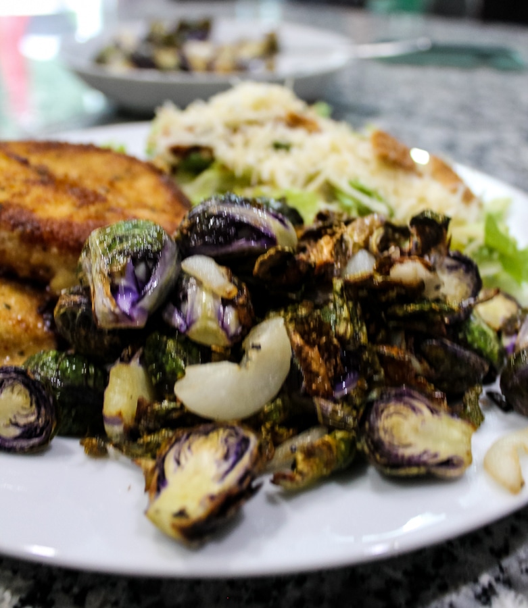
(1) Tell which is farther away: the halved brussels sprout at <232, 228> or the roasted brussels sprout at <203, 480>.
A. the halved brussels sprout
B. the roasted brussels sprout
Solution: A.
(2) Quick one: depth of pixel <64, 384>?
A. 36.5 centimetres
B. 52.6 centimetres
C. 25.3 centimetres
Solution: C.
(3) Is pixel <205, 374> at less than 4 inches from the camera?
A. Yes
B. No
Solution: B.
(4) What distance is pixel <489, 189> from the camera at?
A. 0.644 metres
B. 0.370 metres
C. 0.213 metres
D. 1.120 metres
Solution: B.
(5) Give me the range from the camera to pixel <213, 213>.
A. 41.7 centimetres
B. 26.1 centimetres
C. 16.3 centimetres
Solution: B.
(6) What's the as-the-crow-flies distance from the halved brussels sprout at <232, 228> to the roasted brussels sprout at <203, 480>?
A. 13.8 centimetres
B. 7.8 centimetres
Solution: B.
